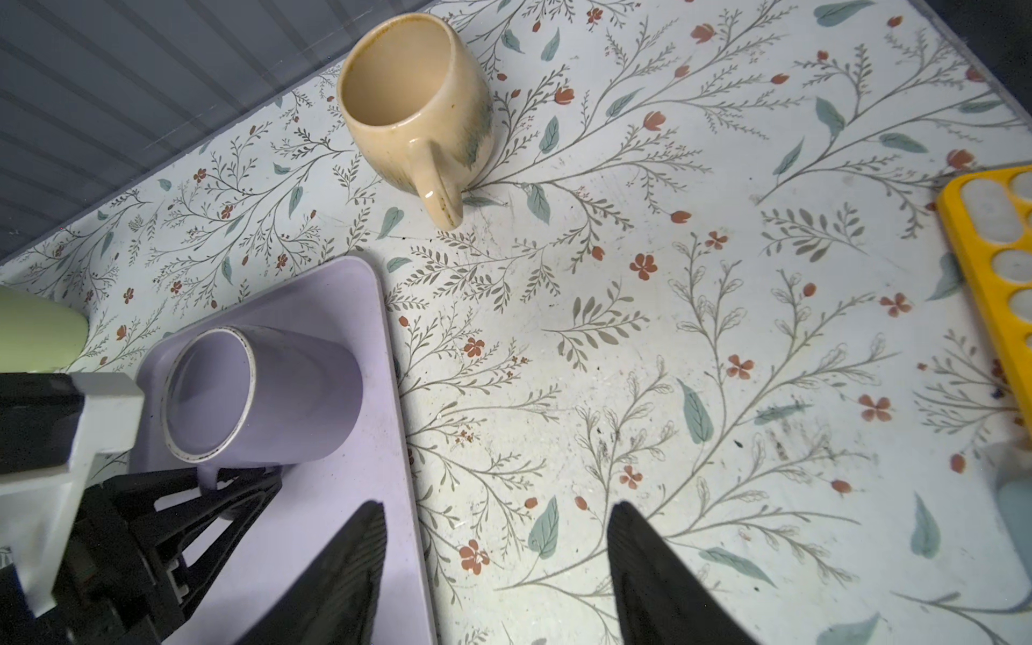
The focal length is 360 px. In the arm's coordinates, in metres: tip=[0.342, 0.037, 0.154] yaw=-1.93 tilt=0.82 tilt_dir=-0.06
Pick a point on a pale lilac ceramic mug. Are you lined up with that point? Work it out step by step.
Pale lilac ceramic mug: pixel (267, 391)
Going straight down, the gripper lands at: (563, 473)
Offset right in the picture: about -0.158 m
Offset up in the picture: about 0.044 m
Picture right, in the arm's axes = (cos(yaw), sin(yaw)) = (cos(-1.93), sin(-1.93)) = (-0.352, -0.936)
Picture up, in the arm's axes = (-sin(yaw), cos(yaw)) = (0.936, -0.352)
Move = offset right * picture right + offset up * picture up = -0.158 * (-0.352, -0.936) + 0.044 * (0.936, -0.352) = (0.097, 0.132) m
Target = tip + move = (0.342, 0.037) + (0.097, 0.132) = (0.439, 0.169) m
Distance to move = sqrt(0.097^2 + 0.132^2) = 0.164 m
Lined up (within 0.02 m)? 0.164 >= 0.02, so no
